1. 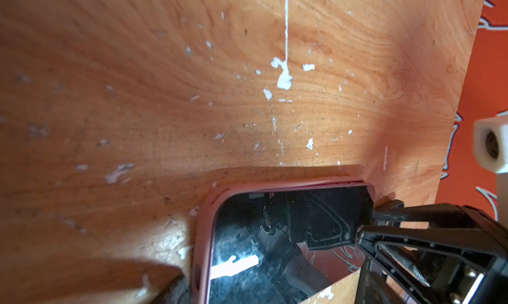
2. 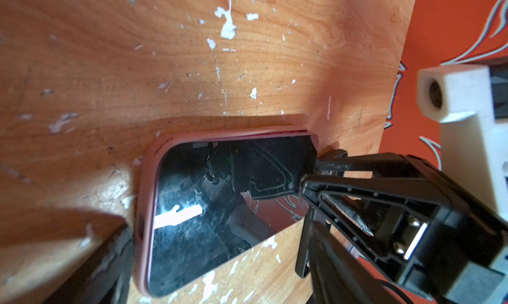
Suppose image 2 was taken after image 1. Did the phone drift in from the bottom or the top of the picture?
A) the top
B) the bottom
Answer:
B) the bottom
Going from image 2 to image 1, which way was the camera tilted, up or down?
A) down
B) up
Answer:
B) up
